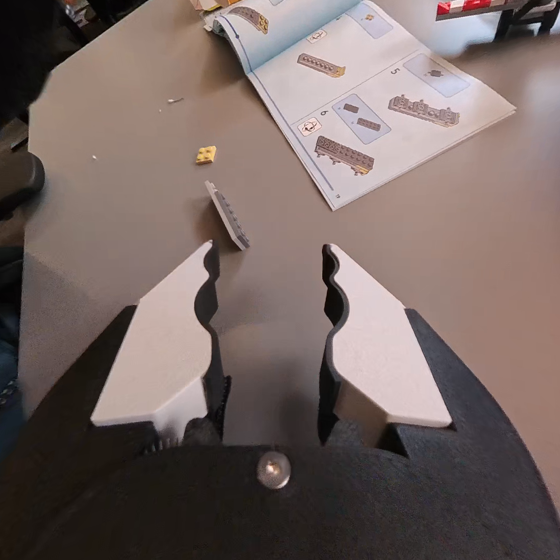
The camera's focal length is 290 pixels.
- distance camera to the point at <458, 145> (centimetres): 18.5
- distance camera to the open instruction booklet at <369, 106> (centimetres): 22.0
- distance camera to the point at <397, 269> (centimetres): 16.8
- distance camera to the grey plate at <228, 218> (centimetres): 20.2
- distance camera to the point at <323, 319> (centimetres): 17.1
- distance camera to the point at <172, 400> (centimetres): 6.5
